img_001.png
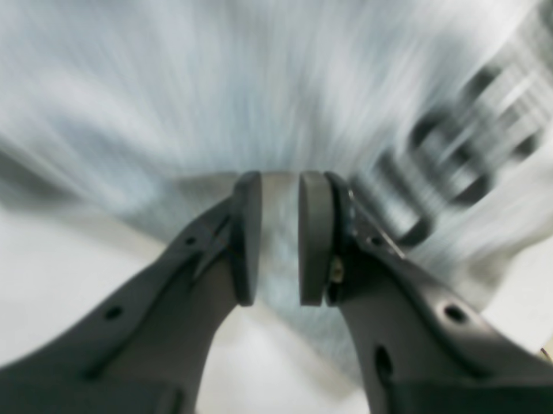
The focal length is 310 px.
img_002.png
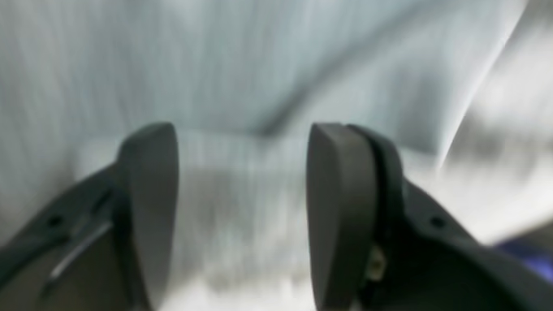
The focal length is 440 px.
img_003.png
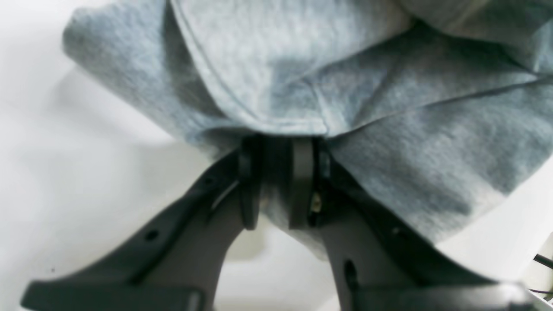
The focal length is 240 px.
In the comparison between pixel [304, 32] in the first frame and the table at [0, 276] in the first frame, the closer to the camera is pixel [304, 32] in the first frame.
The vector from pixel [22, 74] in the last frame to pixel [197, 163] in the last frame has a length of 3.0 in.
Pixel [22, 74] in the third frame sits 3.6 in from the camera.
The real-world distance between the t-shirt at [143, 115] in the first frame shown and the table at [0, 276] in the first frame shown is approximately 4.3 in.
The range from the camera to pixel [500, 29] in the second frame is 7.8 in.
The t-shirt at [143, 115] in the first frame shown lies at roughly 5.4 in from the camera.
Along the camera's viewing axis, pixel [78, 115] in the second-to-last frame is 6.4 in out.
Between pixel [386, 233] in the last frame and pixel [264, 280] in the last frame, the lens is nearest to pixel [386, 233] in the last frame.
